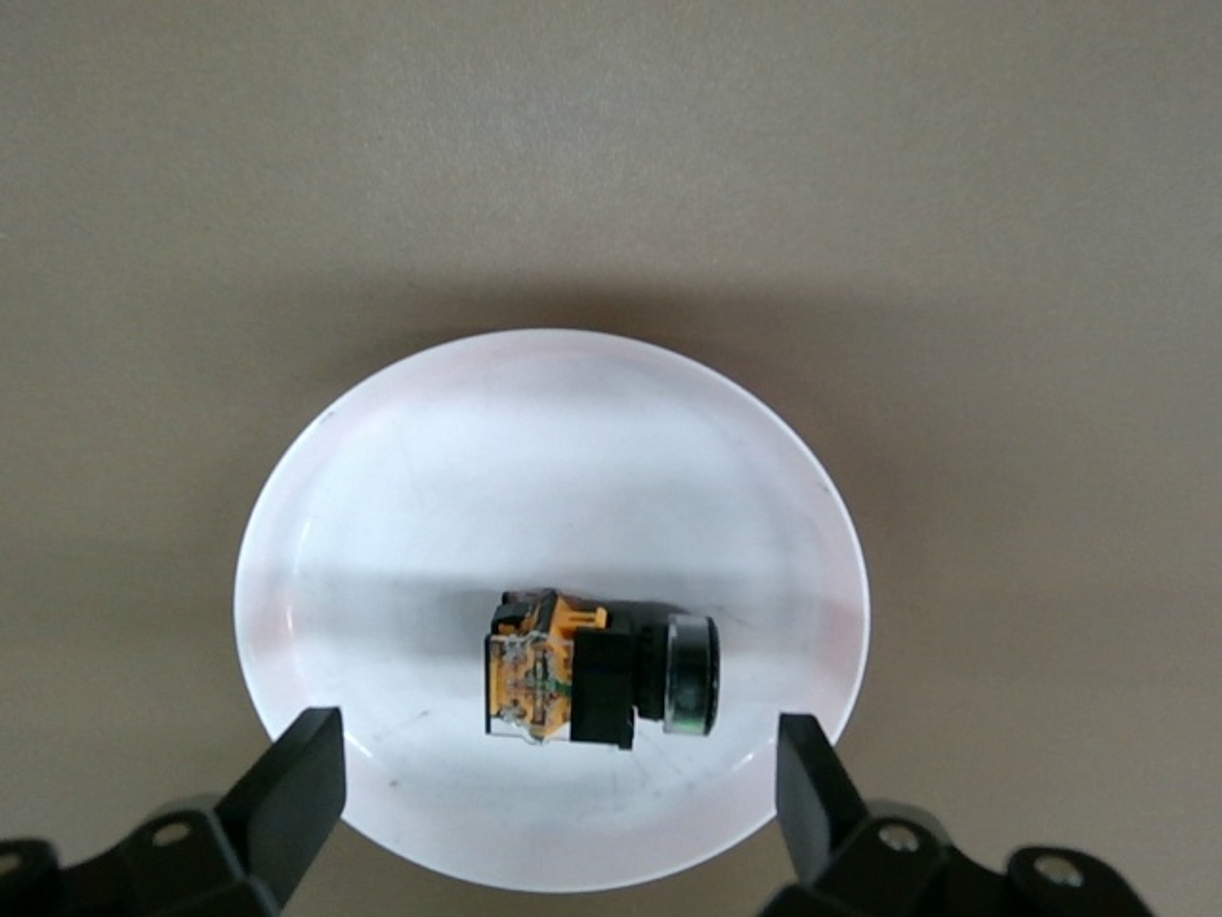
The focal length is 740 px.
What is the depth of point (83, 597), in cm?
23.1
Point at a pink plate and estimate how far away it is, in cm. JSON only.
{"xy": [554, 480], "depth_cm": 22.0}
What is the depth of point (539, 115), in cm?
19.3
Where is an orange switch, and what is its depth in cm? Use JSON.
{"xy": [573, 667], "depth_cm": 20.6}
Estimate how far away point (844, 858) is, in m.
0.101
